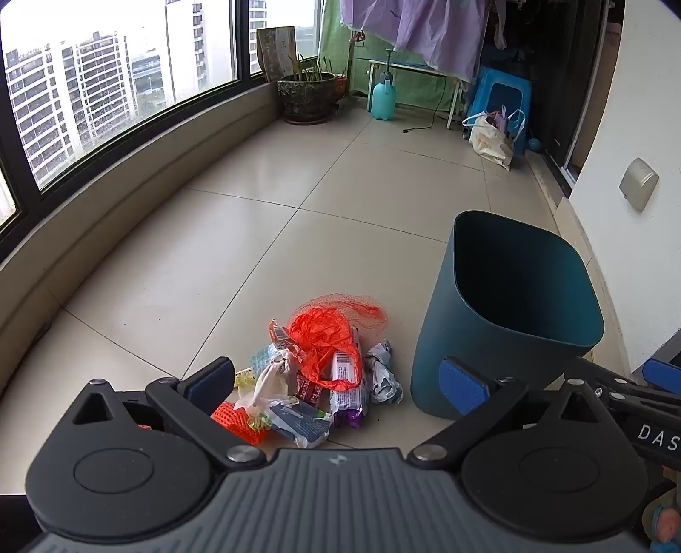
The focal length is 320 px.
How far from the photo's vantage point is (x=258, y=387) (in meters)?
0.42

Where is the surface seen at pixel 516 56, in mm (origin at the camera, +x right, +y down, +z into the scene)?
(987, -1288, 1234)

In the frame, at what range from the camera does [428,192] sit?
3.296 feet

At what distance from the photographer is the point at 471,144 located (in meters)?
1.38

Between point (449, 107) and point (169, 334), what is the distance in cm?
174.9

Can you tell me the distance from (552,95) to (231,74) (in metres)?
1.58

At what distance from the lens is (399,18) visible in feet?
3.66

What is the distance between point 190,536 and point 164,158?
111.8cm

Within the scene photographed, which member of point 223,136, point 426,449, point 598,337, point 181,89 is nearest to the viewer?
point 426,449

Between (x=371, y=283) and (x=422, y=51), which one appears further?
(x=422, y=51)

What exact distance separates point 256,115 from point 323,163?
51.5 centimetres

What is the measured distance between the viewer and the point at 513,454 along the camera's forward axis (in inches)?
2.14

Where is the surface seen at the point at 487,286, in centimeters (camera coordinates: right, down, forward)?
(22.9, 0.1, 46.3)

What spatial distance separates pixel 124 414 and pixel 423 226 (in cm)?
87.3

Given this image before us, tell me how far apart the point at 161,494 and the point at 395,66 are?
1.82 metres

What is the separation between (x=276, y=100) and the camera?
55.51 inches

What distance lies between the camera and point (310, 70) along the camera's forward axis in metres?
1.55

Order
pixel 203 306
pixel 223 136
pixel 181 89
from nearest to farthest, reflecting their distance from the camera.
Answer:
pixel 203 306, pixel 181 89, pixel 223 136

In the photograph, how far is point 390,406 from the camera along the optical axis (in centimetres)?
46.2

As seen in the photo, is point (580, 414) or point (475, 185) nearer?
point (580, 414)

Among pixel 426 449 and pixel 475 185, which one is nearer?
pixel 426 449

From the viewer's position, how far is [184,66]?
87.4cm

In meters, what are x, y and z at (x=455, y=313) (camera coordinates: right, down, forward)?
(0.111, 0.027, 0.296)
